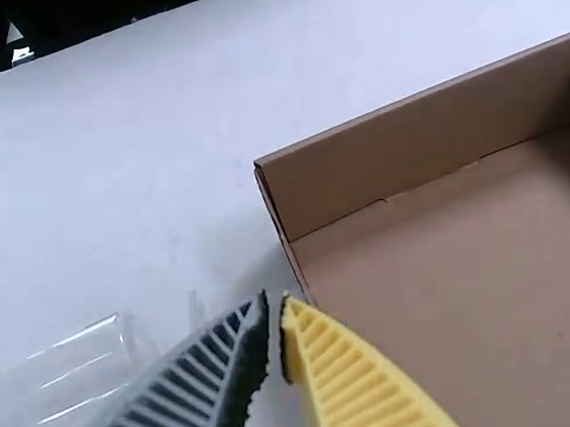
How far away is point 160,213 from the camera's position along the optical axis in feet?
0.998

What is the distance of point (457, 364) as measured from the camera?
21.6cm

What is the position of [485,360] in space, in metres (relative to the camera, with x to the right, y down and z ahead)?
(0.081, 0.059, 0.214)

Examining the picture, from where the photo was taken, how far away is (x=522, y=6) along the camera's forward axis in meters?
0.356

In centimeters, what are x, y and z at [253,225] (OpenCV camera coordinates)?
(-1.7, 0.6, 28.8)

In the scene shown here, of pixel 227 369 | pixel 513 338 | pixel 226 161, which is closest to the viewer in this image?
pixel 227 369

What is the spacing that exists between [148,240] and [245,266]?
0.059 metres

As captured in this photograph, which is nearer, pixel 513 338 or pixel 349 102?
pixel 513 338

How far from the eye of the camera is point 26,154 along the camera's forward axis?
35.7 cm

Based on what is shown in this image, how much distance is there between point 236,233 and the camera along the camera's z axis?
0.287 metres

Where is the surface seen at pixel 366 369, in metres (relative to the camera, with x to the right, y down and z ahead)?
(0.017, 0.032, 0.109)

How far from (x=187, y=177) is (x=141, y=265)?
0.062m

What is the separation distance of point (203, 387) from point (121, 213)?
224mm

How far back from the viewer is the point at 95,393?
24.1 cm

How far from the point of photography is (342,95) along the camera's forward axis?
33.6 centimetres

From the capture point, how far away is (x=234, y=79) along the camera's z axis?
36.7cm

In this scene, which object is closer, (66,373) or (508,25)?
(66,373)

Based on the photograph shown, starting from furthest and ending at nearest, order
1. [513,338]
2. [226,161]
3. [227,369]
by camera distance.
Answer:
1. [226,161]
2. [513,338]
3. [227,369]

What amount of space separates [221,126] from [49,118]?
130 mm

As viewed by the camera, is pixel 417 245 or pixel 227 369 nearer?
pixel 227 369

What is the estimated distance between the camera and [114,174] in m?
0.330

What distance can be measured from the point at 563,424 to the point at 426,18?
27.3 centimetres

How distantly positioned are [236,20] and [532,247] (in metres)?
0.279
